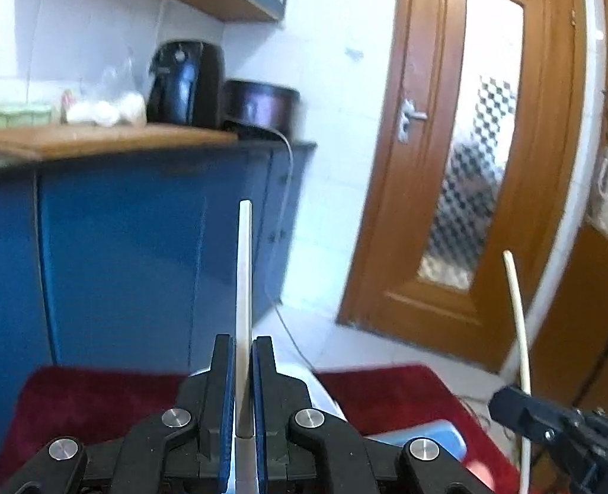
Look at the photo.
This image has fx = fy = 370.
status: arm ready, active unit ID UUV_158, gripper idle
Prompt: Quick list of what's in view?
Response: Gripper, two pale sticks, blue cabinets, wooden board, black appliance, dark round pot-like appliance, door, red cloth, cable

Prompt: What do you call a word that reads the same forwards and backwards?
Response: It's called a palindrome.

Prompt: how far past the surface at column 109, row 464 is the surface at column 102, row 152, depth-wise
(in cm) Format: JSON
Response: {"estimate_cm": 43.7}

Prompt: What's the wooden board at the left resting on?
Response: The board is resting on the countertop above the blue cabinets.

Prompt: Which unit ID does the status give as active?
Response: The active unit ID is UUV_158.

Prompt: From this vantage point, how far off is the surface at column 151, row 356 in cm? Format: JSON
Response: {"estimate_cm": 83.0}

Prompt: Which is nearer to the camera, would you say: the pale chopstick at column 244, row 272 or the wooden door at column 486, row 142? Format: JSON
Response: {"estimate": "pale chopstick"}

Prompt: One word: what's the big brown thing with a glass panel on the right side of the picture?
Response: Door

